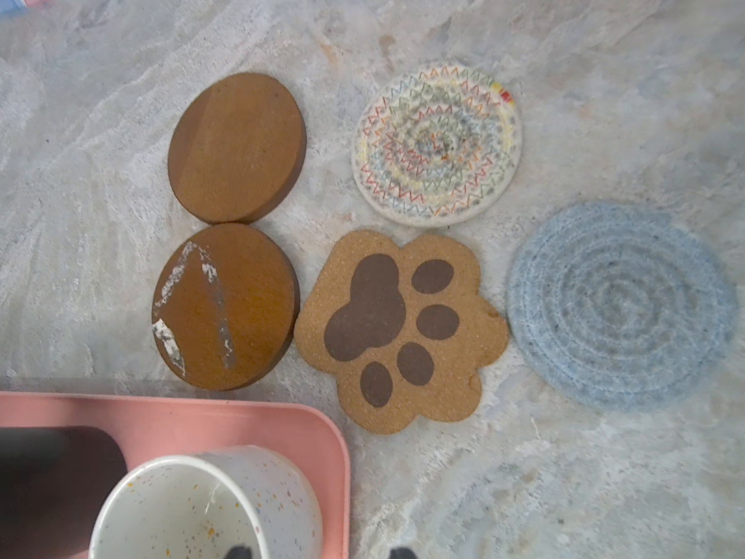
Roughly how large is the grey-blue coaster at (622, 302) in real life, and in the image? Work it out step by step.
Physical size ≈ 10.2 cm
Edges: (544, 378), (689, 233)
Size in the image = √((689 − 544)² + (378 − 233)²) = 205 px
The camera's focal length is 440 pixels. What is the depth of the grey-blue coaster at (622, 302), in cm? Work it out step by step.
Depth = focal length × physical size / size in the image = 440 × 10.2 / 205 = 21.9 cm
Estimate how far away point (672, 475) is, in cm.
21.7
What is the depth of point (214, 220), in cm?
31.4
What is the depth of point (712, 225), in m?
0.23
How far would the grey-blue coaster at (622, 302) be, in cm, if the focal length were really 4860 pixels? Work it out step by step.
Depth = focal length × physical size / size in the image = 4860 × 10.2 / 205 = 241.8 cm
